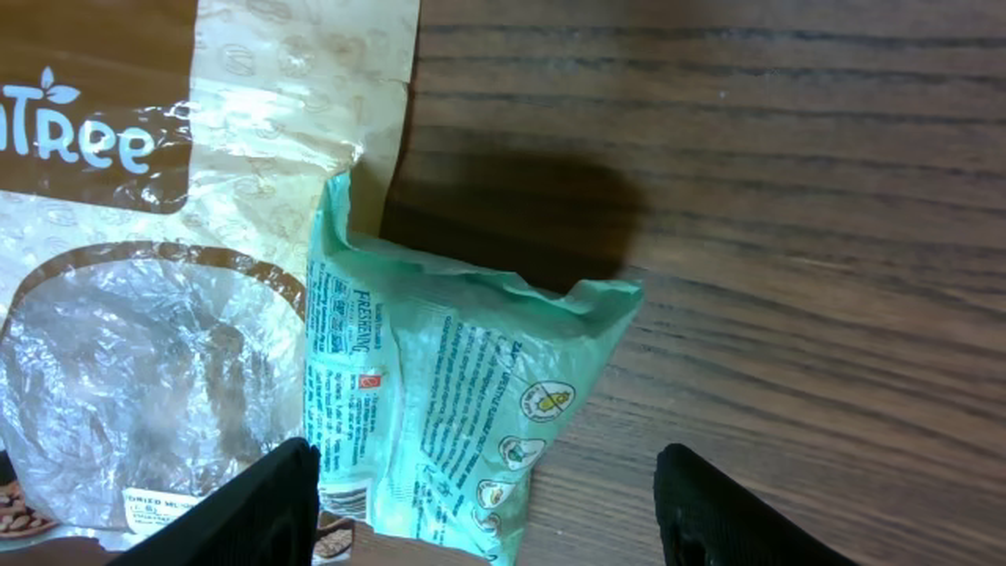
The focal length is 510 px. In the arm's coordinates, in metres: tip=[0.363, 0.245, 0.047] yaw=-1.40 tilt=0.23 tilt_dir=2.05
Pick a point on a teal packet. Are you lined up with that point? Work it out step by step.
Teal packet: pixel (459, 359)
Spot straight below the gripper: (513, 412)
Gap right in the picture ≈ -0.011 m
Gap up in the picture ≈ 0.012 m
Picture right, in the arm's axes = (cos(yaw), sin(yaw)) = (cos(-1.40), sin(-1.40)) = (0.170, -0.985)
Picture up, in the arm's axes = (-sin(yaw), cos(yaw)) = (0.985, 0.170)
Move = gap right * picture right + gap up * picture up = -0.011 * (0.170, -0.985) + 0.012 * (0.985, 0.170) = (0.010, 0.013) m
New position = tip + move = (0.363, 0.245) + (0.010, 0.013) = (0.373, 0.258) m
Distance to move = sqrt(0.010^2 + 0.013^2) = 0.016 m
Lined up (within 0.02 m)? 0.016 < 0.02, so yes
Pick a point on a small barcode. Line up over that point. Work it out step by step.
Small barcode: pixel (343, 503)
Spot straight below the gripper: (513, 412)
Gap right in the picture ≈ -0.046 m
Gap up in the picture ≈ -0.041 m
Picture right, in the arm's axes = (cos(yaw), sin(yaw)) = (cos(-1.40), sin(-1.40)) = (0.170, -0.985)
Picture up, in the arm's axes = (-sin(yaw), cos(yaw)) = (0.985, 0.170)
Move = gap right * picture right + gap up * picture up = -0.046 * (0.170, -0.985) + (-0.041) * (0.985, 0.170) = (-0.048, 0.038) m
New position = tip + move = (0.363, 0.245) + (-0.048, 0.038) = (0.315, 0.283) m
Distance to move = sqrt((-0.048)^2 + 0.038^2) = 0.061 m
Lined up to begin with (within 0.02 m)? 0.061 >= 0.02, so no
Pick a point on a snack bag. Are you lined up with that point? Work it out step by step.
Snack bag: pixel (190, 107)
Spot straight below the gripper: (513, 412)
Gap right in the picture ≈ -0.077 m
Gap up in the picture ≈ 0.056 m
Picture right, in the arm's axes = (cos(yaw), sin(yaw)) = (cos(-1.40), sin(-1.40)) = (0.170, -0.985)
Picture up, in the arm's axes = (-sin(yaw), cos(yaw)) = (0.985, 0.170)
Move = gap right * picture right + gap up * picture up = -0.077 * (0.170, -0.985) + 0.056 * (0.985, 0.170) = (0.042, 0.085) m
New position = tip + move = (0.363, 0.245) + (0.042, 0.085) = (0.405, 0.330) m
Distance to move = sqrt(0.042^2 + 0.085^2) = 0.095 m
Lined up (within 0.02 m)? 0.095 >= 0.02, so no
